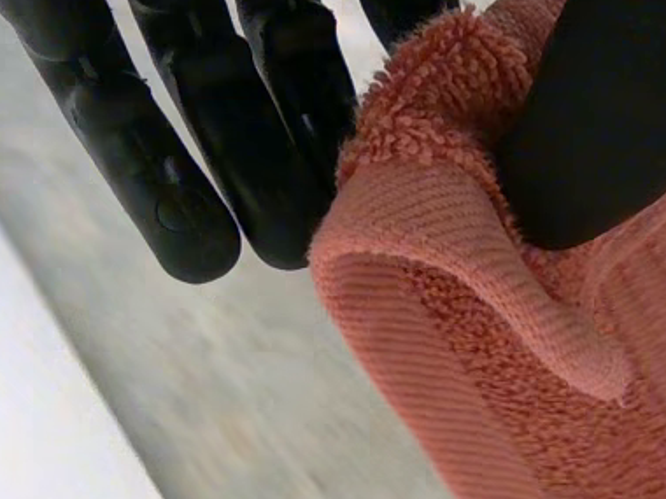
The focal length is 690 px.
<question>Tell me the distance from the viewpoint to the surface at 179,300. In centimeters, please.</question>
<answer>60.3 cm.</answer>
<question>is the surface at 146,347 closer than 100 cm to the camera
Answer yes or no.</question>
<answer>Yes.</answer>
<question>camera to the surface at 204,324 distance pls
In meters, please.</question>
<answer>0.589 m.</answer>
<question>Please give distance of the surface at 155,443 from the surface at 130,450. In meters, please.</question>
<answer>0.026 m.</answer>
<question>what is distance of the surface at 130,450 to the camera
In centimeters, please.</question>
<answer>57.9 cm.</answer>
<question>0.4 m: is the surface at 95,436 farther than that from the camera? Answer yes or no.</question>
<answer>Yes.</answer>
